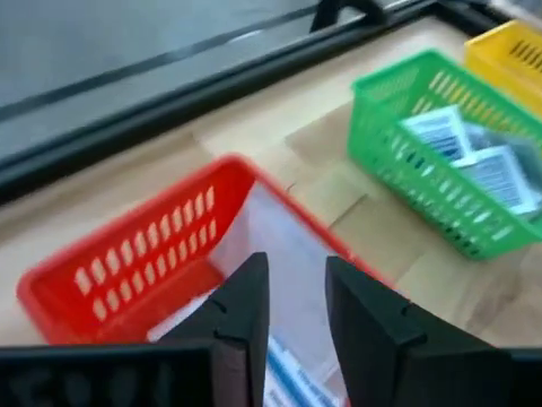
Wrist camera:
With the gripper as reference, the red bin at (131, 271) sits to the left.
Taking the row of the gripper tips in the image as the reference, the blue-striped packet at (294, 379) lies below it.
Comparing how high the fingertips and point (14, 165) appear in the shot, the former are lower.
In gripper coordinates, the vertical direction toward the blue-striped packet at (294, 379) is down.
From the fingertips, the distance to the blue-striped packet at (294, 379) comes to 3.4 inches.
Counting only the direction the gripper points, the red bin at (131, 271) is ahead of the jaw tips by 2.3 inches.
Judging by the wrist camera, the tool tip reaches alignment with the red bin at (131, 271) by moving down.
